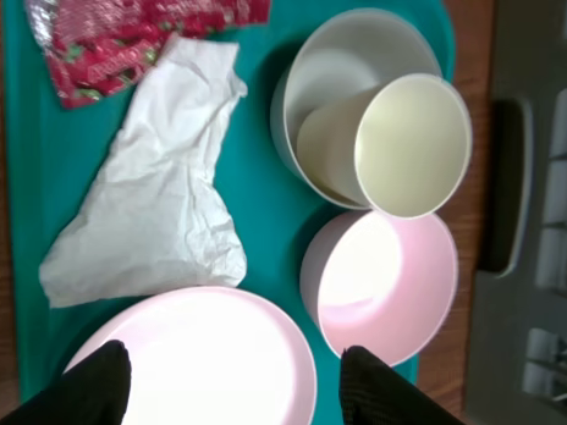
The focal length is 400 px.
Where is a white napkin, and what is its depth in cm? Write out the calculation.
Position in the image: (147, 243)
Edge pixels: (142, 295), (144, 79)
Size in pixels = √((144 − 142)² + (295 − 79)²) = 216 px
Physical size ≈ 13.4 cm
Depth = focal length × physical size / size in pixels = 400 × 13.4 / 216 = 24.8 cm
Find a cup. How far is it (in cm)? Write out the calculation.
Position in the image: (386, 139)
Edge pixels: (366, 91), (413, 217)
Size in pixels = √((413 − 366)² + (217 − 91)²) = 134 px
Physical size ≈ 7.4 cm
Depth = focal length × physical size / size in pixels = 400 × 7.4 / 134 = 22.1 cm
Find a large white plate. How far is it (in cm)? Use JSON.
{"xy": [224, 385], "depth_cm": 29.4}
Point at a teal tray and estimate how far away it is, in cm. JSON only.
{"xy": [58, 138], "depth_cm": 23.3}
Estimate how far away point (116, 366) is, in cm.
8.6
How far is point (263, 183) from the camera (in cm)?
28.2
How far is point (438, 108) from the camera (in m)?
0.211
